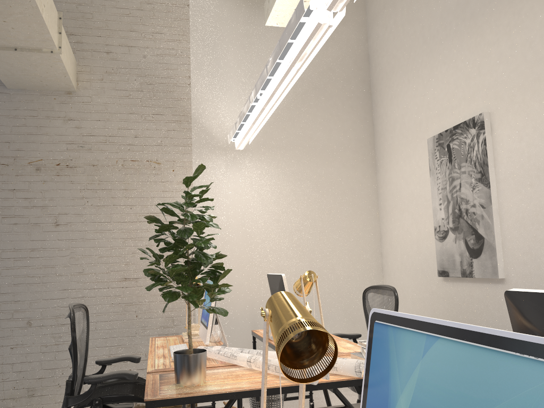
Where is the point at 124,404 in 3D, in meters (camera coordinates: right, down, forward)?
(-0.97, 1.26, 3.09)

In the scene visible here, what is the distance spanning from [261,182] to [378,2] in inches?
91.1

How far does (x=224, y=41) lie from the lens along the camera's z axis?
489 centimetres

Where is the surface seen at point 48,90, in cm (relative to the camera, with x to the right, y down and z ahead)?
(-209, -113, 440)

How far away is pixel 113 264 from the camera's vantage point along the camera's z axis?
172 inches

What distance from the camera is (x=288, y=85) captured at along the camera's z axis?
2.92 meters

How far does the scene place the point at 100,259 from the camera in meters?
4.35

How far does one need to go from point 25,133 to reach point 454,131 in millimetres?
3750

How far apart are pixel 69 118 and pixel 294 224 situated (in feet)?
7.86

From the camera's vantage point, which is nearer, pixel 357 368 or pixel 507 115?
pixel 357 368

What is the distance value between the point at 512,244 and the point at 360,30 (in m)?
3.15

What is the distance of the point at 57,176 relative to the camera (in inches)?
171

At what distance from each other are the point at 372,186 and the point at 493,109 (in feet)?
6.13

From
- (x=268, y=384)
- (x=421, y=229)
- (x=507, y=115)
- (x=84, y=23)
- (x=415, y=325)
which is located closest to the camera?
(x=415, y=325)

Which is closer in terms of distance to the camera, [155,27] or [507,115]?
[507,115]

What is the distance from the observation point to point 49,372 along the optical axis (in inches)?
163

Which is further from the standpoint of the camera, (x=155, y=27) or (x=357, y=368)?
(x=155, y=27)

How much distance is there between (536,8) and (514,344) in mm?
3148

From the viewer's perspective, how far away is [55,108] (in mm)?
4414

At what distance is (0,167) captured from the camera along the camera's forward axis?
424cm

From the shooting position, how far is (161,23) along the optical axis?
4.75 meters

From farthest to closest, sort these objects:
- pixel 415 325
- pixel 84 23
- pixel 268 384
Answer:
pixel 84 23 → pixel 268 384 → pixel 415 325

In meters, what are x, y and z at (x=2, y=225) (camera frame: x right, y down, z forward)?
(-2.40, 0.13, 4.19)
